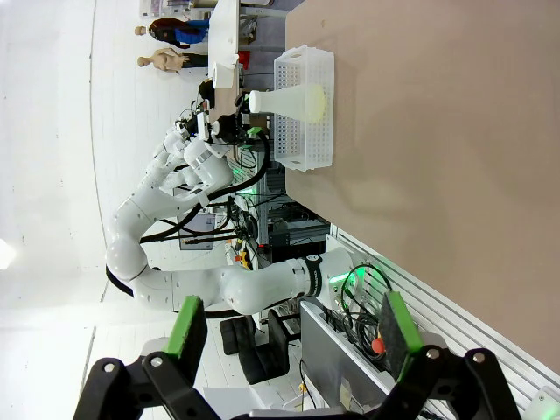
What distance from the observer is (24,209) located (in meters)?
3.952

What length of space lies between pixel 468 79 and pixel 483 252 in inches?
9.23

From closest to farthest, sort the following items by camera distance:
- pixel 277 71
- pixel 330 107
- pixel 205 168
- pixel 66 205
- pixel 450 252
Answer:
pixel 450 252, pixel 330 107, pixel 277 71, pixel 205 168, pixel 66 205

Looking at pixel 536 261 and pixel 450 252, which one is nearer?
pixel 536 261

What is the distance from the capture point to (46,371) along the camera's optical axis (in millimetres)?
2509

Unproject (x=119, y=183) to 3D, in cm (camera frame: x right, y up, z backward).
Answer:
(-255.5, 50.3, -454.4)

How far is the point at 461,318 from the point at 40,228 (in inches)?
220.41

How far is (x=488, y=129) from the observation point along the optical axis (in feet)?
1.095

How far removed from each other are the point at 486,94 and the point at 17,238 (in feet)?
19.517

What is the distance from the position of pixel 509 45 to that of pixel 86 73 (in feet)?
17.498

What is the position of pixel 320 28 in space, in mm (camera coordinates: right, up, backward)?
(99, 467, -692)

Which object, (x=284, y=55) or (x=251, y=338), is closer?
(x=284, y=55)

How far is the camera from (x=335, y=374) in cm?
96.9

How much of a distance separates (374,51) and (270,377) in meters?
2.426

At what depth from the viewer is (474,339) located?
0.507 metres

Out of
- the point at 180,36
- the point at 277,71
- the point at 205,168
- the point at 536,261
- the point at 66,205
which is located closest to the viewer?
the point at 536,261

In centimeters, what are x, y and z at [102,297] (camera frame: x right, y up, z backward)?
(-262.5, -120.7, -404.5)

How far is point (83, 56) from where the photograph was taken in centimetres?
383.4

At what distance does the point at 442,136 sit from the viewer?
41.2 centimetres

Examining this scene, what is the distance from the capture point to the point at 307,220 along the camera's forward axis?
2419 millimetres

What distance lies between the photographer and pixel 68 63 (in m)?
3.763

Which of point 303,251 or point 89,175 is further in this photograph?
point 89,175

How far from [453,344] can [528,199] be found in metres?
0.408
